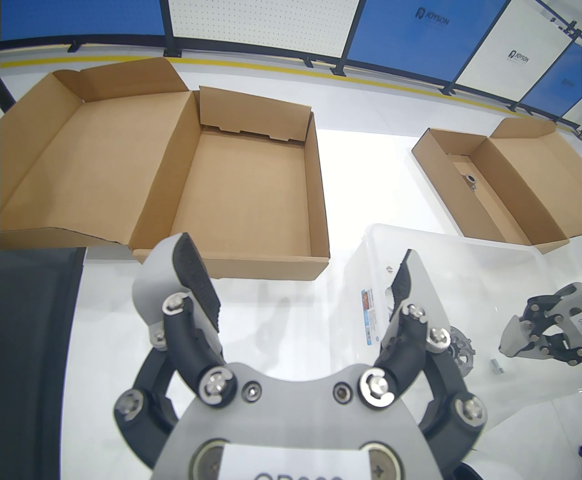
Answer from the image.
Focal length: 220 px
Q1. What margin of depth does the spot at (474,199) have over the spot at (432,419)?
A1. 0.320 m

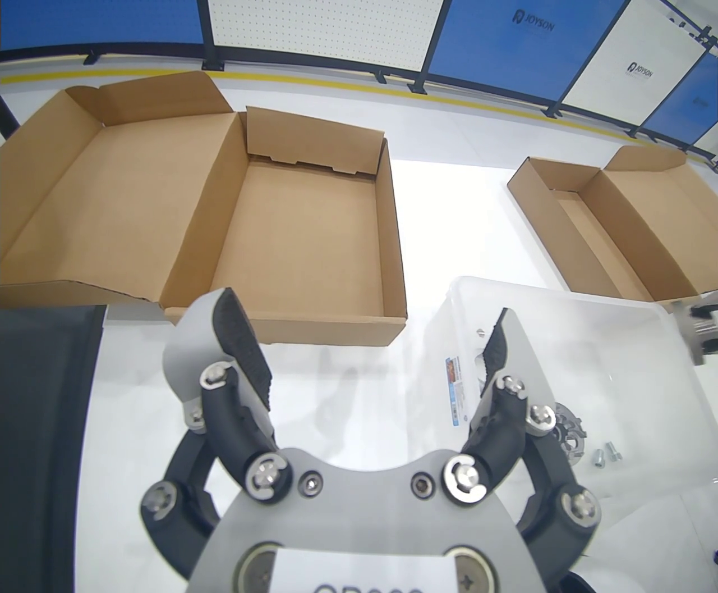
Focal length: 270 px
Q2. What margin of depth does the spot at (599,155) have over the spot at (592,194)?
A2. 1.346 m

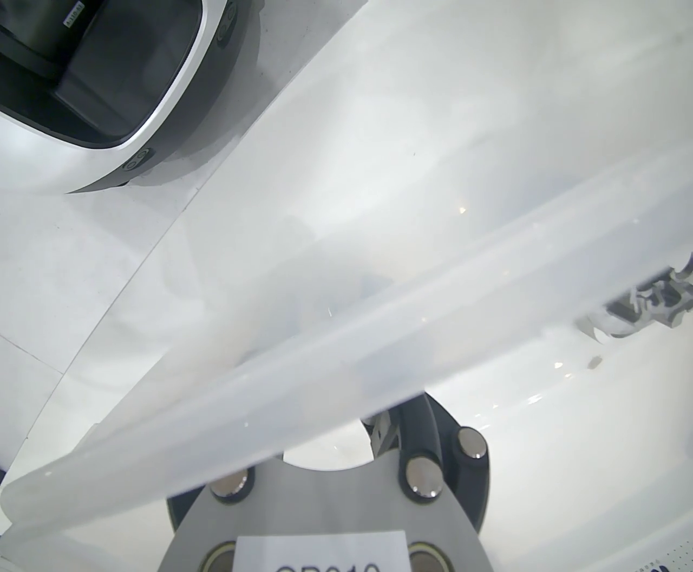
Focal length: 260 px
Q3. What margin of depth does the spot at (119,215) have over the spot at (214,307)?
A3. 0.407 m

